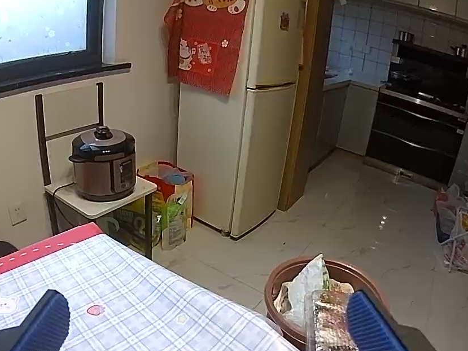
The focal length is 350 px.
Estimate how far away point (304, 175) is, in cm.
245.6
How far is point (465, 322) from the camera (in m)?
1.419
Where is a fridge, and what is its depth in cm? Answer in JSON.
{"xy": [232, 141], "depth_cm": 176.1}
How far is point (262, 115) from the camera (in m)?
1.714
